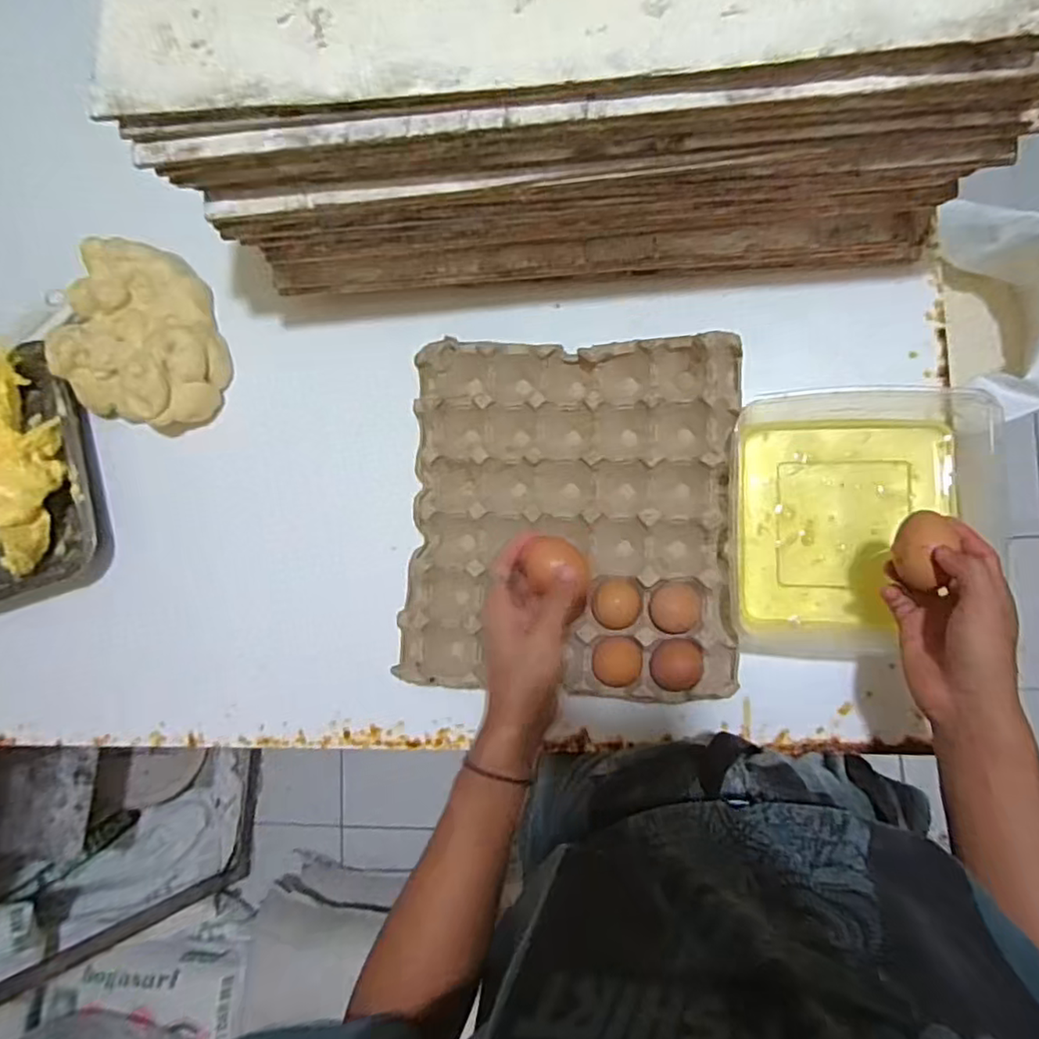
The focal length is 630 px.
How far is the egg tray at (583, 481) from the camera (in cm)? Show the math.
Opposite edges: (585, 347), (587, 697)
Physical size ≈ 31.4 cm
Apparent size = √((587 - 585)² + (697 - 347)²) = 350 px
Distance from the camera = focal length · physical size / apparent size = 630 · 31.4 / 350 = 56.5 cm
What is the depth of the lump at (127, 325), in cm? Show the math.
Opposite edges: (139, 242), (139, 424)
Physical size ≈ 18.7 cm
Apparent size = 424 - 242 = 182 px
Distance from the camera = focal length · physical size / apparent size = 630 · 18.7 / 182 = 64.7 cm
